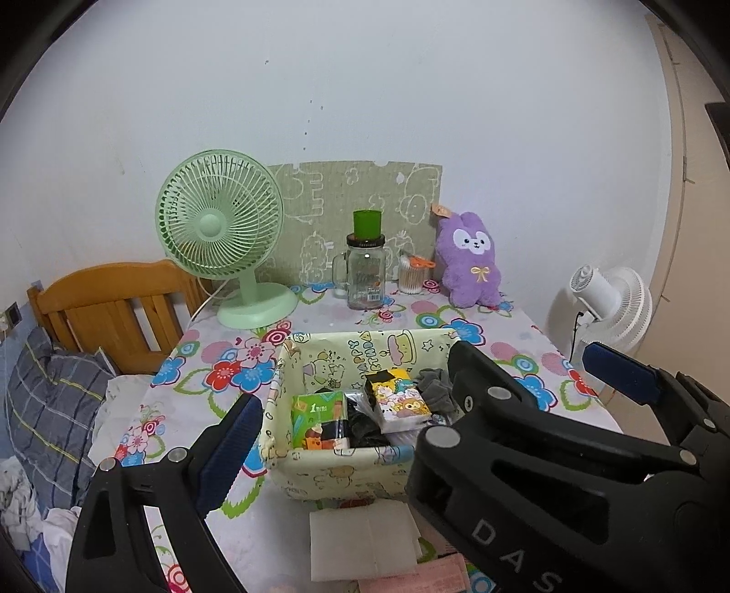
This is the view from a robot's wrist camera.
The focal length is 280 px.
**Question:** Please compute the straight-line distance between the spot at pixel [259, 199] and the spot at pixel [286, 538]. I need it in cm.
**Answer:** Roughly 41.4cm.

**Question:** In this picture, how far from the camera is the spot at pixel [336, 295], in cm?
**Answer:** Roughly 59.9cm.

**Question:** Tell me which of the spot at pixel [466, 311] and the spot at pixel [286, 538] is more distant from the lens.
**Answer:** The spot at pixel [466, 311].

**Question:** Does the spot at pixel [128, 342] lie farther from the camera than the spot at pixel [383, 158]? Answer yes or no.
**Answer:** Yes.

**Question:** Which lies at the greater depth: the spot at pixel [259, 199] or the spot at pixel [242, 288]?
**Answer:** The spot at pixel [242, 288].

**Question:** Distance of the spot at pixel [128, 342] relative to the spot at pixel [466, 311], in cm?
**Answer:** Roughly 95.4cm.

